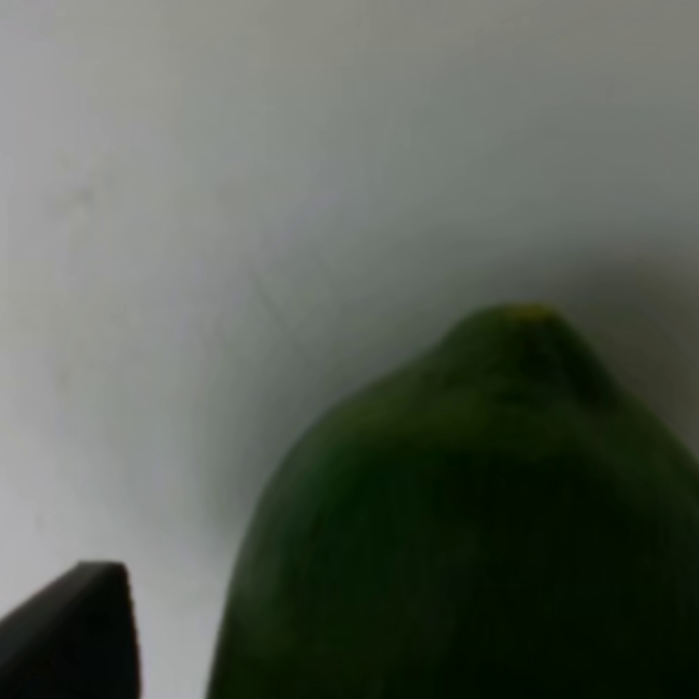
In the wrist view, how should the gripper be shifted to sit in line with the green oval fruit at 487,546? Right 0.1 cm / up 2.1 cm.
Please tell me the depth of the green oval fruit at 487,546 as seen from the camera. 9.4 cm.
